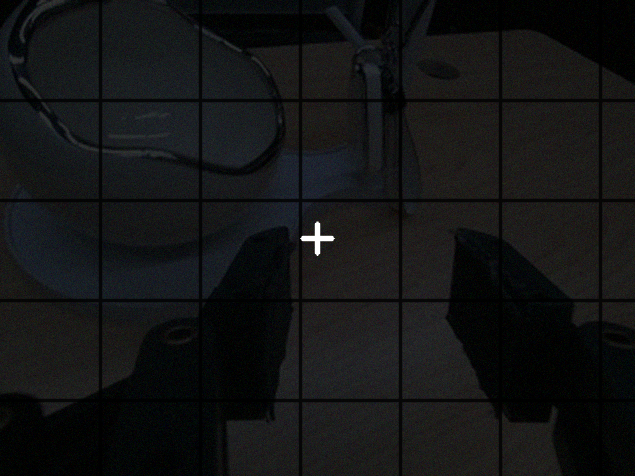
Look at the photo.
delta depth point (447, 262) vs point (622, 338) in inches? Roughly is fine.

8 inches

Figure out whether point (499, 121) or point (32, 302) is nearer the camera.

point (32, 302)

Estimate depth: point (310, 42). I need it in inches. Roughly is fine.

85 inches

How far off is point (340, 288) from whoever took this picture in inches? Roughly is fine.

10 inches

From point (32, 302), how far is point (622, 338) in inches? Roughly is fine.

10 inches

